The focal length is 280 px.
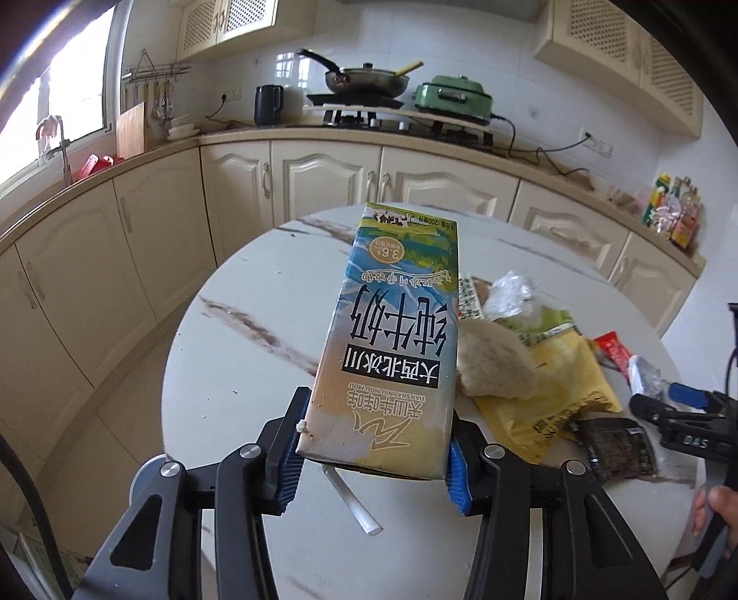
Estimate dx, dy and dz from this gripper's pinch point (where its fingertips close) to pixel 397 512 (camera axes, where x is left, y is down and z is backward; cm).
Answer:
(-1.5, 6.5, -0.5)

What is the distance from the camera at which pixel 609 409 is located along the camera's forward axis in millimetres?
162

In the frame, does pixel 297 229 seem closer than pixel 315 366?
No

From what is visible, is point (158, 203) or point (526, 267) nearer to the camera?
point (526, 267)

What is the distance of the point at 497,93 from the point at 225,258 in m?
1.390

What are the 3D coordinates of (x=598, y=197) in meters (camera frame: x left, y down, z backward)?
(-0.697, -0.394, -0.625)

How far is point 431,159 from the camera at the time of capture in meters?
0.683

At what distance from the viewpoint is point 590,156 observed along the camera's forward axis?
2.799 feet

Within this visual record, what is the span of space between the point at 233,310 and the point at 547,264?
1.375 feet

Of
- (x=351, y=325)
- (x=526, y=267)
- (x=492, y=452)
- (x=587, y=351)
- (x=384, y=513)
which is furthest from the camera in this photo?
(x=526, y=267)

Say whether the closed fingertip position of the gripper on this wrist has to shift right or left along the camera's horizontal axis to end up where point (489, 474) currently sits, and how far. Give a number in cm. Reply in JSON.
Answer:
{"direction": "right", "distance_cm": 3.2}

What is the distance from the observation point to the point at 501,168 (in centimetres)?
63.4

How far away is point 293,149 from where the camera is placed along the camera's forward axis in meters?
0.771

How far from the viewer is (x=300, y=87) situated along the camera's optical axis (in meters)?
1.046

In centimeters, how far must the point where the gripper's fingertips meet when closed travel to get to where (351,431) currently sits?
5.1

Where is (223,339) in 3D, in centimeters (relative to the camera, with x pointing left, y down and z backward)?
(11.6, 1.0, -21.4)

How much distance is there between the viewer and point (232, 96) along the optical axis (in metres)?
1.129

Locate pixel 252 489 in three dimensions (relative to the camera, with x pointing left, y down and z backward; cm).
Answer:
(2.9, 4.0, -6.1)

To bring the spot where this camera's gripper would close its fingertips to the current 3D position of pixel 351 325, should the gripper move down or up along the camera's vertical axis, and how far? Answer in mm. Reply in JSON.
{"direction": "up", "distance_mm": 35}

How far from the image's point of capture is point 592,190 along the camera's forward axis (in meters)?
0.765

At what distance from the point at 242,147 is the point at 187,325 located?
887mm

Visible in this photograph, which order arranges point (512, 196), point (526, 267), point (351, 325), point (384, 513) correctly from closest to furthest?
point (351, 325)
point (384, 513)
point (526, 267)
point (512, 196)

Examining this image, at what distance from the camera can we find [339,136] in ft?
2.324

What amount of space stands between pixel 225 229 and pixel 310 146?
0.539 meters

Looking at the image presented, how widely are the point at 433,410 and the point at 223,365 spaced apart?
16.7 cm

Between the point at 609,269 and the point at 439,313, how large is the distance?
3.066 feet

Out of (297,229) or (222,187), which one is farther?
(222,187)
